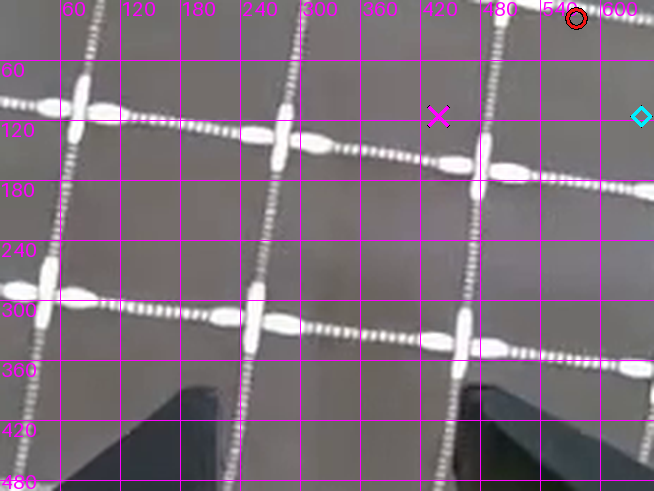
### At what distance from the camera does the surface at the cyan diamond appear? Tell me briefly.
The camera is 16.7 centimetres from the surface at the cyan diamond.

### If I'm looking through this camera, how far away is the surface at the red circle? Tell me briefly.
It's roughly 16.7 centimetres from the lens.

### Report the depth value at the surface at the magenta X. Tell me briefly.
16.1 centimetres.

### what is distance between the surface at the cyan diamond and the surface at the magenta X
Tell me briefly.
Close to 3.6 centimetres.

